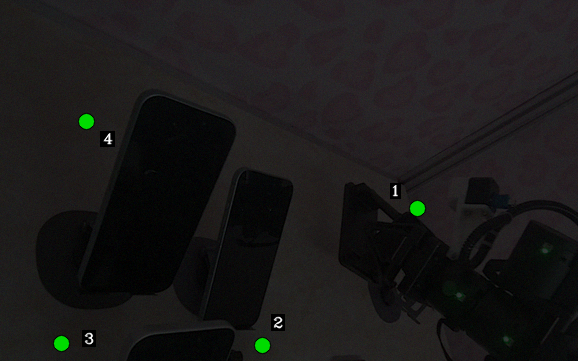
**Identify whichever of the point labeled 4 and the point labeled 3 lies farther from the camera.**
The point labeled 4.

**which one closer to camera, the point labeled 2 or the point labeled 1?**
The point labeled 2.

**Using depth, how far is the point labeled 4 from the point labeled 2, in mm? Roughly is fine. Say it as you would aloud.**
Two hundred seventy-four millimetres.

